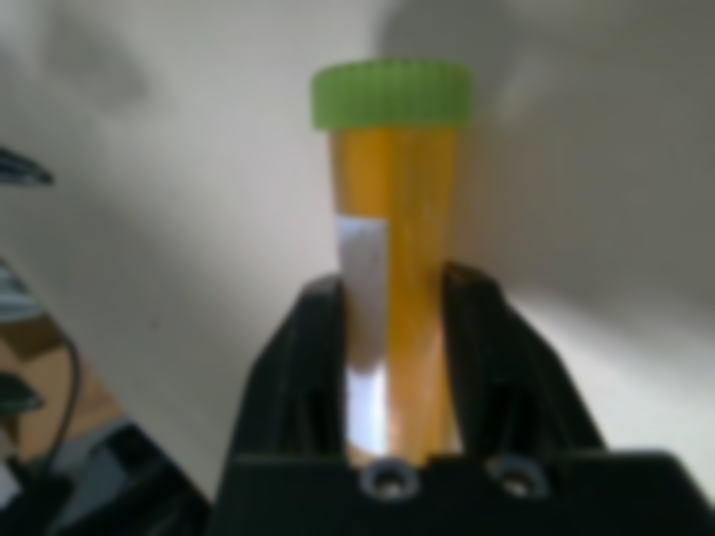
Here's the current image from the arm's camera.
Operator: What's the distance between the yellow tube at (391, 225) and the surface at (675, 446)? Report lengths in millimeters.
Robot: 81
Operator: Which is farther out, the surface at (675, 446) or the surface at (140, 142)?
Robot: surface at (140, 142)
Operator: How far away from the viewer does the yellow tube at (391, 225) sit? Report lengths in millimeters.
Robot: 89
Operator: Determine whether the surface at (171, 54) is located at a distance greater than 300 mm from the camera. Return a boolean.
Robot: False
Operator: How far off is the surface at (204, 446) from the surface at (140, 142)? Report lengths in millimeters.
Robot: 131
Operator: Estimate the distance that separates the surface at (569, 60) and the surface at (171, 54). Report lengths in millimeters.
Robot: 129
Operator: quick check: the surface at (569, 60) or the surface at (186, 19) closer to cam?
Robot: surface at (569, 60)
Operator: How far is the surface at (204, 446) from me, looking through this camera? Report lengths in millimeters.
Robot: 190
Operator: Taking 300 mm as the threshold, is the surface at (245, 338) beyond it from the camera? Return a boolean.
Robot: False
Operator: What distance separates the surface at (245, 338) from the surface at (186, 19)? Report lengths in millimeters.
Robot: 112
